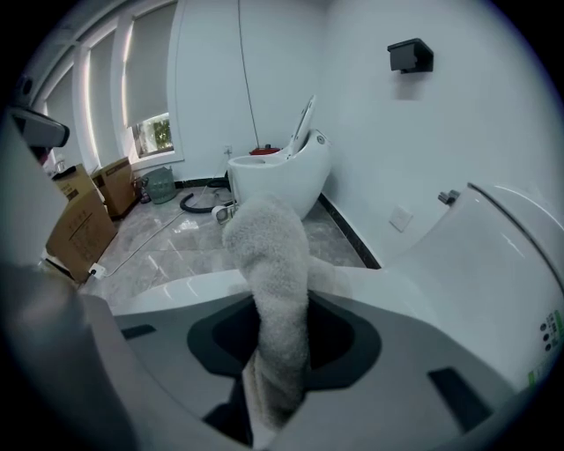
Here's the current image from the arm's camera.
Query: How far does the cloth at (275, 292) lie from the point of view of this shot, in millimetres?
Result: 81 millimetres
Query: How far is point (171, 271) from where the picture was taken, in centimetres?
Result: 57.5 centimetres
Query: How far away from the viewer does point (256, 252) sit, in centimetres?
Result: 8.5 centimetres
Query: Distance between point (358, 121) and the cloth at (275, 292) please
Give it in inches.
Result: 39.0 inches
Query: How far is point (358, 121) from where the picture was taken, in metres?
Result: 0.628 metres
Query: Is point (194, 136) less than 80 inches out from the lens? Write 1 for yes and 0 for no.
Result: 1
